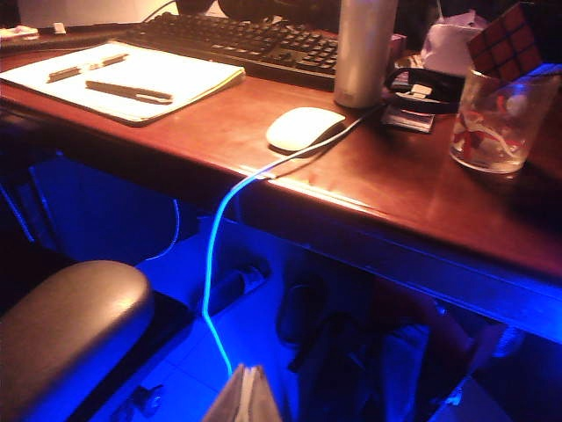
fingertips to the cup at (x=502, y=113) along approach axis:
30.0 centimeters
the mouse depth (from camera):
45.3 centimeters
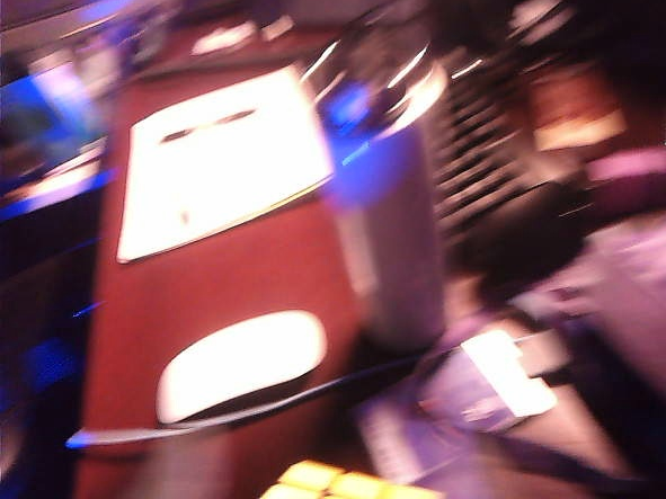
fingertips to the white mouse along approach axis:
20.5 centimeters
